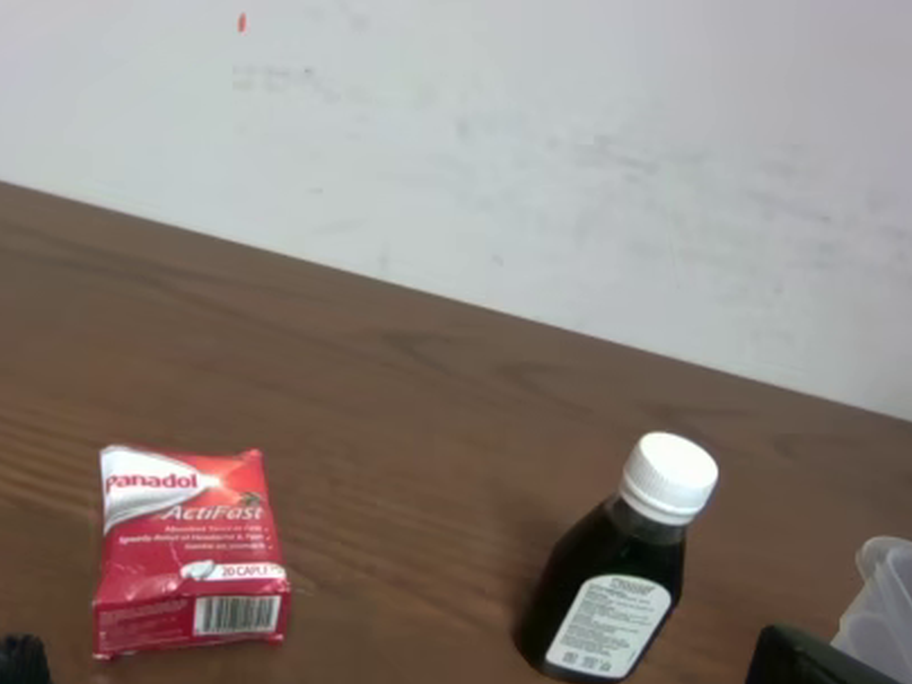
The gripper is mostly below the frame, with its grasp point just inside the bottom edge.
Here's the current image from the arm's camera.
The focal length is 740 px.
[request] gap between jaw tips and the bottle near 610,585? A rough figure will do.
[reply] 203 mm
[request] How far is it, along the gripper's heading, from the fingertips to the red box near 193,590? A rough figure will do.
[reply] 138 mm
[request] In this image, is the white cap near 671,472 less than 340 mm from the tips of the fingers?
[reply] Yep
[request] Determine the left-right offset of the red box near 193,590 from the fingertips. A rough figure will do.
[reply] 68 mm left
